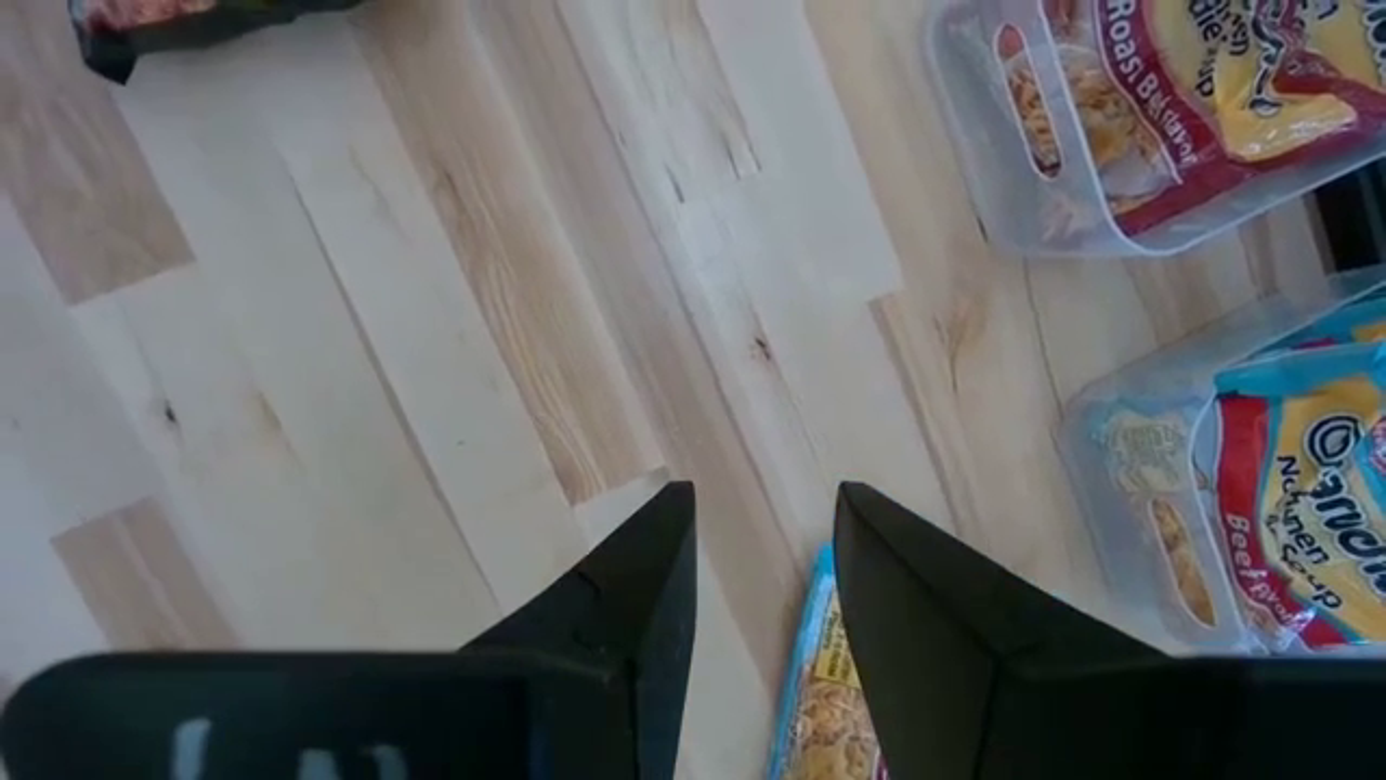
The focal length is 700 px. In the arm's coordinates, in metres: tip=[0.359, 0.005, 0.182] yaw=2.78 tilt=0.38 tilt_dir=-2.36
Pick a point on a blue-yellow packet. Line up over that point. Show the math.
Blue-yellow packet: pixel (826, 735)
Spot straight below the gripper: (655, 431)
Offset right in the picture ≈ 0.072 m
Offset up in the picture ≈ -0.132 m
Picture right, in the arm's axes = (cos(yaw), sin(yaw)) = (cos(2.78), sin(2.78)) = (-0.935, 0.354)
Picture up, in the arm's axes = (-sin(yaw), cos(yaw)) = (-0.354, -0.935)
Move = offset right * picture right + offset up * picture up = 0.072 * (-0.935, 0.354) + (-0.132) * (-0.354, -0.935) = (-0.021, 0.149) m
Goal = tip + move = (0.359, 0.005) + (-0.021, 0.149) = (0.338, 0.154) m
Distance to move = sqrt((-0.021)^2 + 0.149^2) = 0.150 m
Lined up before moving (within 0.02 m)? 0.150 >= 0.02, so no
